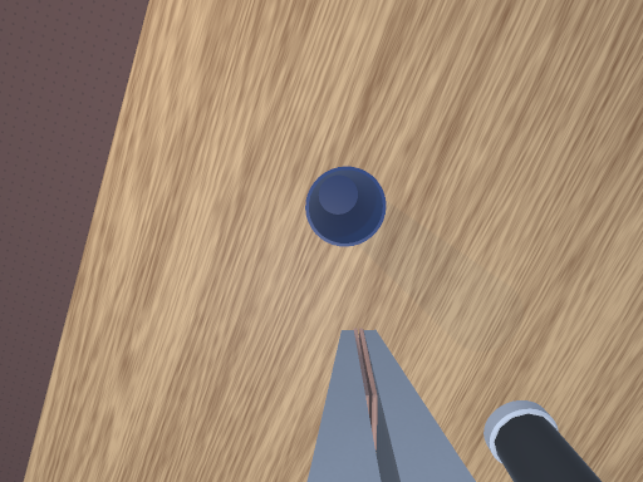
The cup at (345, 206) is at a depth of 429 mm.
The point at (30, 34) has a depth from the camera of 1110 mm.
Taking depth into account, the point at (595, 158) and the cup at (345, 206) are 285 mm apart.
